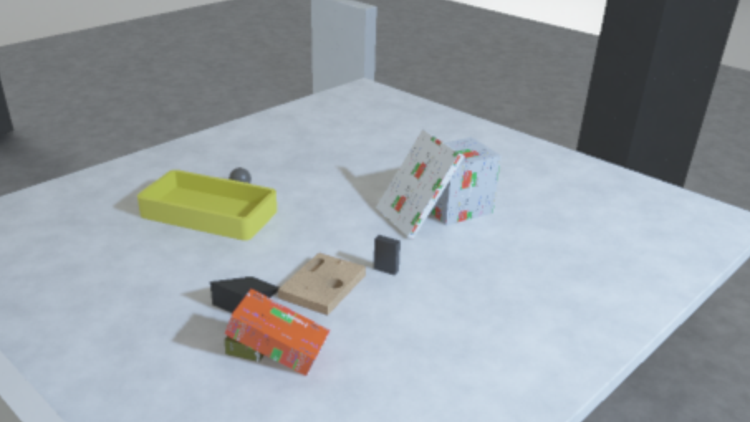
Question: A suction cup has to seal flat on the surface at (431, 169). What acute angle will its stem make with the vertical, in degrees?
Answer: 57 degrees.

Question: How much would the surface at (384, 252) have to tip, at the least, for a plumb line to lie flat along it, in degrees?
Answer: 1 degree.

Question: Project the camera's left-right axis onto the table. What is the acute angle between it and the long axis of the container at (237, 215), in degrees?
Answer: 19 degrees.

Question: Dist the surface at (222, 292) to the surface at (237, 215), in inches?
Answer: 11 inches.

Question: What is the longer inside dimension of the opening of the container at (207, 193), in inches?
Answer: 8 inches.

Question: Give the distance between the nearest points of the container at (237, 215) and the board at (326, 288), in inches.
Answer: 5 inches.

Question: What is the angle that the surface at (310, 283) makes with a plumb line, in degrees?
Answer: 90 degrees.

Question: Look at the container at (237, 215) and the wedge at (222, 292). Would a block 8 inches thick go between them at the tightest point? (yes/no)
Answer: No.

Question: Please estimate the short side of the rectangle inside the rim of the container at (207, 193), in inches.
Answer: 4 inches.

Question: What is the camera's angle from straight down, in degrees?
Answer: 61 degrees.

